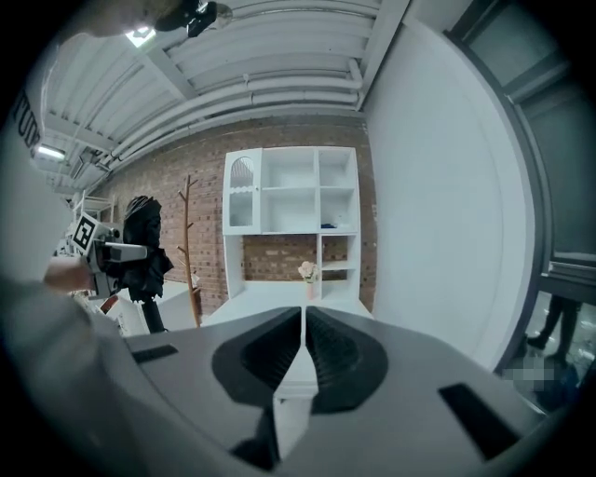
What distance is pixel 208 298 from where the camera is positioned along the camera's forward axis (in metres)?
1.315

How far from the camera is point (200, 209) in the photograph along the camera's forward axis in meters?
1.287

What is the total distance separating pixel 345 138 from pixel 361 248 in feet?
3.756

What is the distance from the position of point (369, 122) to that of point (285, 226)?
1.436m

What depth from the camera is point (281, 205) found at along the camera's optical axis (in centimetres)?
119.0

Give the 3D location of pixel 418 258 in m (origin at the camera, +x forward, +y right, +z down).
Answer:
(0.759, 0.754, 0.134)

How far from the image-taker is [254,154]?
0.936m

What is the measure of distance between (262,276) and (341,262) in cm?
74.7

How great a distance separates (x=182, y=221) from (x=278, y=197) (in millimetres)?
1158

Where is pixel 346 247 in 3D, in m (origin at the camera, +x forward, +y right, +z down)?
(1.281, 0.415, 0.088)

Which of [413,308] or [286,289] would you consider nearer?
[413,308]

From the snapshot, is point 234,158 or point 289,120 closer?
point 234,158

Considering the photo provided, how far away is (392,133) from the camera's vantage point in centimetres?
87.2

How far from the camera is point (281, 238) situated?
1.281m

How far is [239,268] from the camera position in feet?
3.869

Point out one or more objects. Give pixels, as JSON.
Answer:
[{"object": "umbrella", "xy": [143, 224]}]

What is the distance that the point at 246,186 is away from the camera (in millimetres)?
952

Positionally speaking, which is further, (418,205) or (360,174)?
(360,174)
